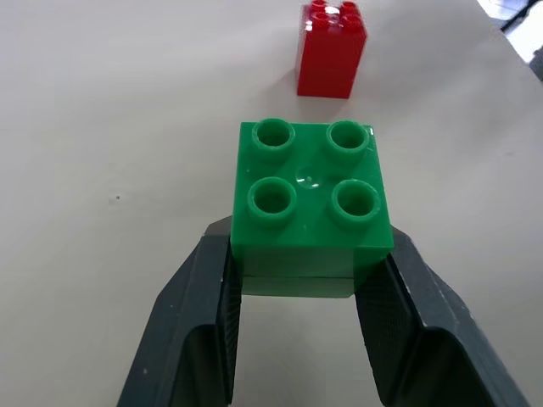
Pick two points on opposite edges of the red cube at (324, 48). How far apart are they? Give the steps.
Physical size ≈ 3.4 cm
Edge pixels: (299, 46), (362, 51)
Size in pixels = √((362 - 299)² + (51 - 46)²) = 63 px
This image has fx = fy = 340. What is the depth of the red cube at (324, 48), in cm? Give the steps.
Distance = focal length × physical size / size in pixels = 340 × 3.4 / 63 = 18.3 cm
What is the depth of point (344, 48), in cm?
17.8
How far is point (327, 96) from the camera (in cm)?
19.8
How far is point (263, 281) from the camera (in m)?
0.084
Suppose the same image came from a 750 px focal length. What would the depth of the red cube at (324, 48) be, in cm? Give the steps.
Distance = focal length × physical size / size in pixels = 750 × 3.4 / 63 = 40.5 cm
